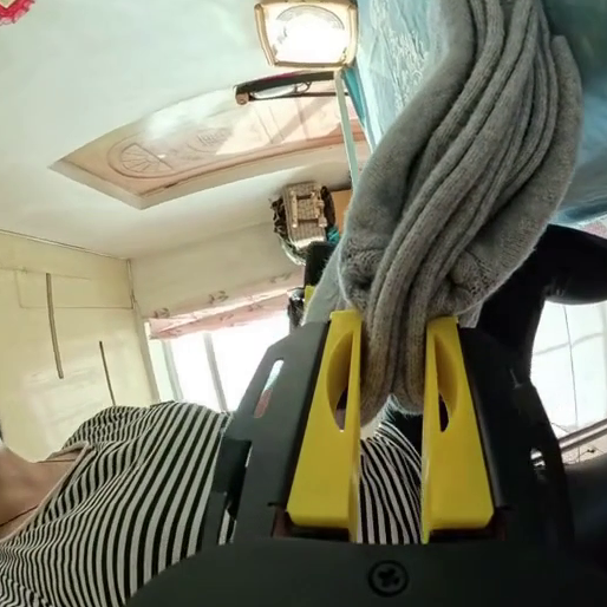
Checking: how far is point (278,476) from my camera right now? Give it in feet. 0.2 feet
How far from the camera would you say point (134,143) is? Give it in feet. 5.8 feet
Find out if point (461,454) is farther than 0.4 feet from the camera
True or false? False
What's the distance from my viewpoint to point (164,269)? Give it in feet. 11.8 feet
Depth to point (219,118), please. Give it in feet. 5.6 feet
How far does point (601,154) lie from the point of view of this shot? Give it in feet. 0.7 feet
